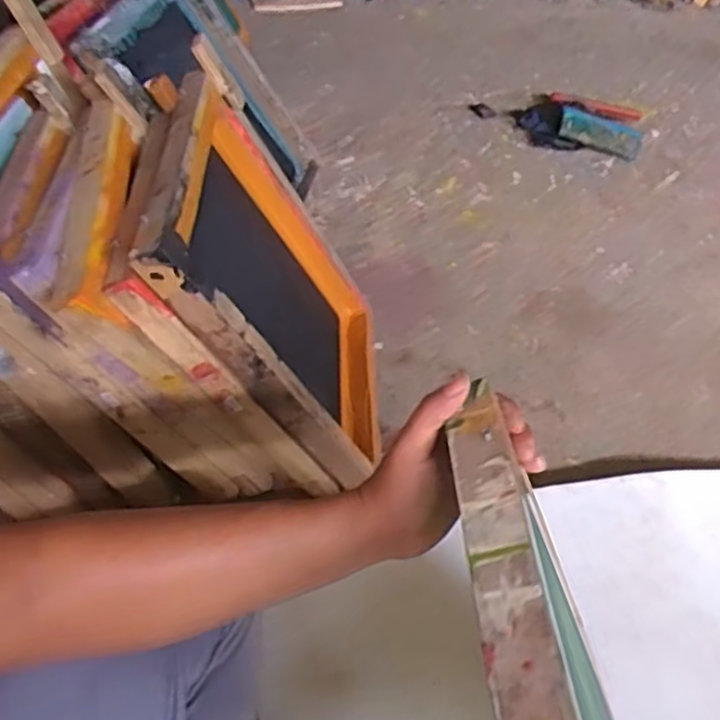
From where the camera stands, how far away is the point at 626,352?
3.674ft

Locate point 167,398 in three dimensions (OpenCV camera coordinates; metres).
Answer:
(-0.202, 0.040, 0.731)

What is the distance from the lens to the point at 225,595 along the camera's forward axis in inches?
18.27

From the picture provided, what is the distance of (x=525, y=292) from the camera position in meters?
1.191

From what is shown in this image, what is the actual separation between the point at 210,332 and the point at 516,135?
1115 millimetres

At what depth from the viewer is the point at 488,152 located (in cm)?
149.7

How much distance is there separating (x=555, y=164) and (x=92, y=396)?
1138mm

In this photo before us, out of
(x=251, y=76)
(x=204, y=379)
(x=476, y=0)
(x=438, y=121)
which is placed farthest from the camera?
(x=476, y=0)

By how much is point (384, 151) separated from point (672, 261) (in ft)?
2.015

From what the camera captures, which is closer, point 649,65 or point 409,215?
point 409,215

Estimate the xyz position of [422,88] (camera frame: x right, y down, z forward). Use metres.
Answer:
(0.151, -0.657, 1.680)

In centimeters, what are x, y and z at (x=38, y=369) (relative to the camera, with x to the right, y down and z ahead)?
(-31.5, 1.0, 67.9)

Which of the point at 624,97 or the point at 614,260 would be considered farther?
the point at 624,97

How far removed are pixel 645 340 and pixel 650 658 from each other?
0.541m

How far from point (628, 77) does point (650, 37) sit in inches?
12.18

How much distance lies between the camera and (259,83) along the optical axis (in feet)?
4.047

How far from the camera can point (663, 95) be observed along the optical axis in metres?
1.720

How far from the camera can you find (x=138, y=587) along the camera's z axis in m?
0.447

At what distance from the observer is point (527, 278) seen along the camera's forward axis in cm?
122.0

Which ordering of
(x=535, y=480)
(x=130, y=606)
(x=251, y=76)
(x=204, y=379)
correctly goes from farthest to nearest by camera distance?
(x=251, y=76)
(x=535, y=480)
(x=204, y=379)
(x=130, y=606)

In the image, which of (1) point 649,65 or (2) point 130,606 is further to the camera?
(1) point 649,65

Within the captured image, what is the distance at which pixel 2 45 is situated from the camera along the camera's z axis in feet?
2.394

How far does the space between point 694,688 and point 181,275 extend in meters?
0.689
